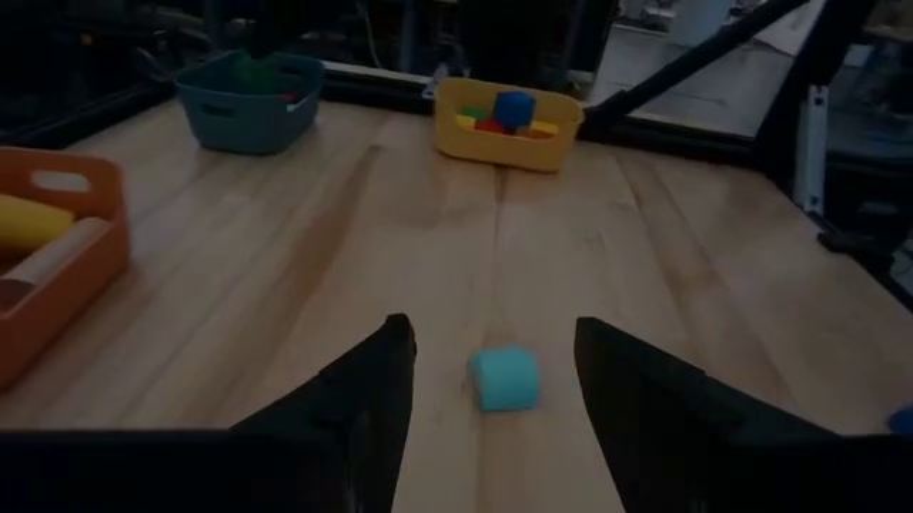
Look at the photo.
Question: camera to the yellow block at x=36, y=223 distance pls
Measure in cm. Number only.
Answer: 26.3

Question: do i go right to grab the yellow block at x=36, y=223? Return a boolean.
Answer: False

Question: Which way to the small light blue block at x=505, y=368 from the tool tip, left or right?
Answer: right

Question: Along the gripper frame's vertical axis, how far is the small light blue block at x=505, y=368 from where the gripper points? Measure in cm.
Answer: down 7.7

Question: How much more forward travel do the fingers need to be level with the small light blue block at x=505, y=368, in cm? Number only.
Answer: 10.8

